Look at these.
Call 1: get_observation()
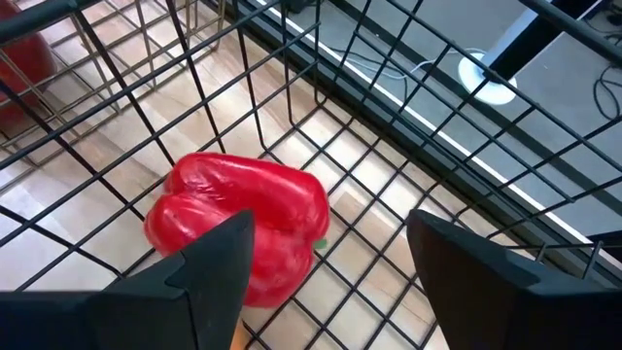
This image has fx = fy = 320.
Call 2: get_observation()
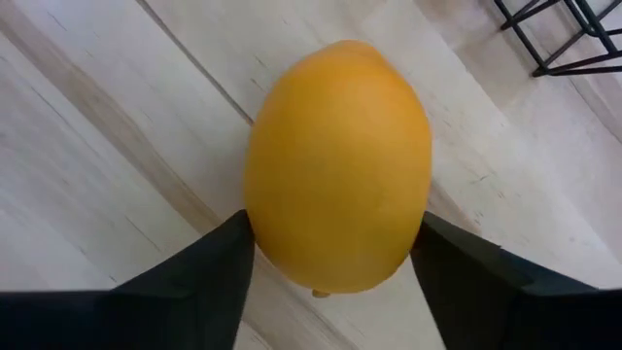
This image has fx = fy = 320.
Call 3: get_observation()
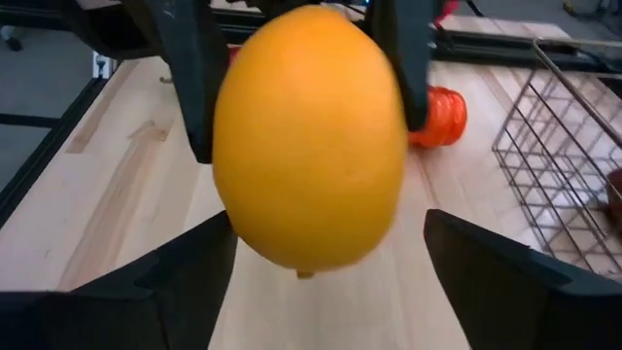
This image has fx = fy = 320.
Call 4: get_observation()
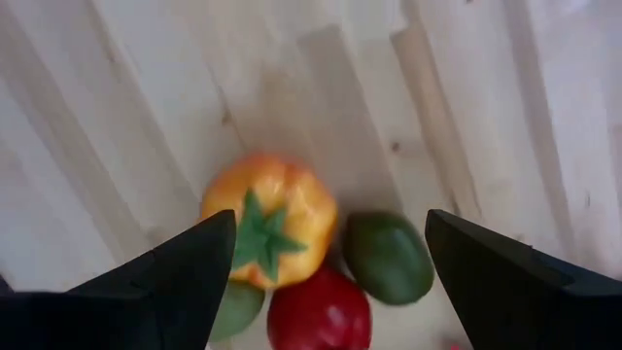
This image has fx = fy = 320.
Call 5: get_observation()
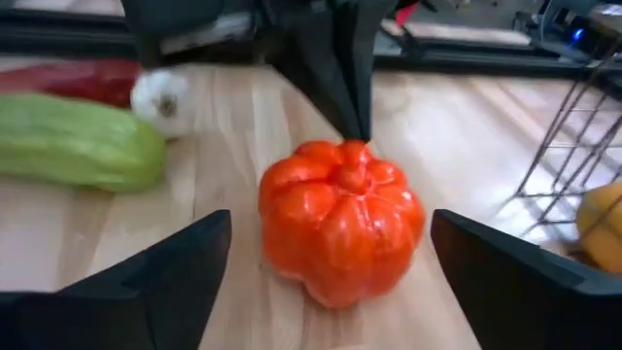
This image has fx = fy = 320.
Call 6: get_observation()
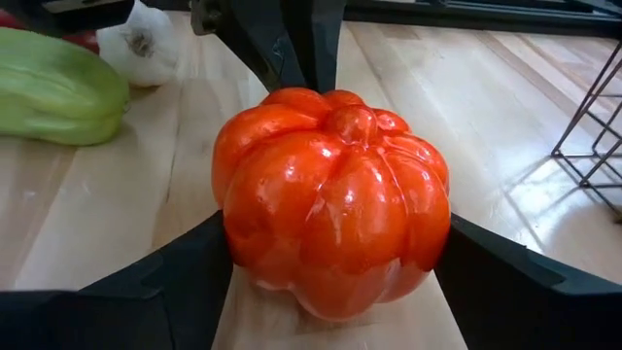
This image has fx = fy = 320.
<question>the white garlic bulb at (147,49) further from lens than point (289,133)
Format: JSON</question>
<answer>{"answer": true}</answer>
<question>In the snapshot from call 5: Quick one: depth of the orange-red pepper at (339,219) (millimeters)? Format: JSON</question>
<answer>{"answer_mm": 128}</answer>
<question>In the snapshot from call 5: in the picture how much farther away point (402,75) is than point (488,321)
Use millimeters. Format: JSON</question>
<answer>{"answer_mm": 290}</answer>
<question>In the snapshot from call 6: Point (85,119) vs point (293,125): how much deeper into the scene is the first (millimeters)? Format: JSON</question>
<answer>{"answer_mm": 41}</answer>
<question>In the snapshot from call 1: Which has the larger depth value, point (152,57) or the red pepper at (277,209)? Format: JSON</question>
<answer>{"answer": "point (152,57)"}</answer>
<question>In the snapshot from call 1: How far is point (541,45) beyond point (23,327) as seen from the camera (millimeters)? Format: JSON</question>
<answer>{"answer_mm": 1191}</answer>
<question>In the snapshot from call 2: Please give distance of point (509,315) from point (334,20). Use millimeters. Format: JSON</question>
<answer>{"answer_mm": 119}</answer>
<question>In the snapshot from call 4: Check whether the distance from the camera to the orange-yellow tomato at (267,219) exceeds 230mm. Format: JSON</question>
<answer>{"answer": false}</answer>
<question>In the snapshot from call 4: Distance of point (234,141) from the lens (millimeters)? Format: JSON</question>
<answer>{"answer_mm": 215}</answer>
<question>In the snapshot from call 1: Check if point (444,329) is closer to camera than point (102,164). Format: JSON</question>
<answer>{"answer": true}</answer>
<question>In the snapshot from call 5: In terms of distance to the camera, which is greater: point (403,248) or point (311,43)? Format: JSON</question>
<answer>{"answer": "point (311,43)"}</answer>
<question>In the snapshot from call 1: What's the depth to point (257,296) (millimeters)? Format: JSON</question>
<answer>{"answer_mm": 131}</answer>
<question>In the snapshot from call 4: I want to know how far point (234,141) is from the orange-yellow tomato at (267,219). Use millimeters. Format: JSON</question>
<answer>{"answer_mm": 72}</answer>
